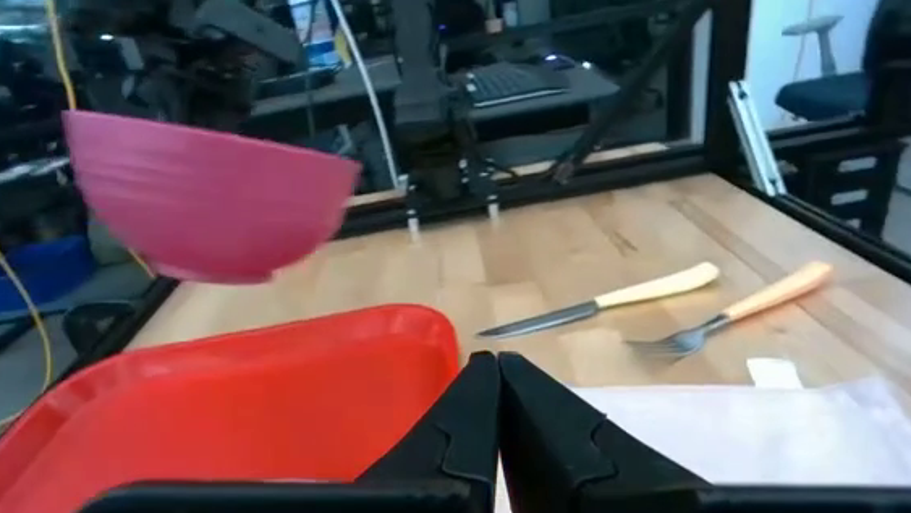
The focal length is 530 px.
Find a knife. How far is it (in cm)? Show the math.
Location: (698, 275)
Edge pixels: (498, 338), (717, 270)
Apparent size = sqrt((717 - 498)^2 + (338 - 270)^2) = 229 px
Physical size: about 20.2 cm
Distance = focal length * physical size / apparent size = 530 * 20.2 / 229 = 46.8 cm
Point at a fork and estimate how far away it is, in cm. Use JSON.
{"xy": [683, 342], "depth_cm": 39.2}
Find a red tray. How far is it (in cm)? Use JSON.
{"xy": [288, 402], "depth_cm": 41.2}
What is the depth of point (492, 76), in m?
1.10
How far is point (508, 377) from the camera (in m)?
0.09
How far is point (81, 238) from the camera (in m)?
2.90
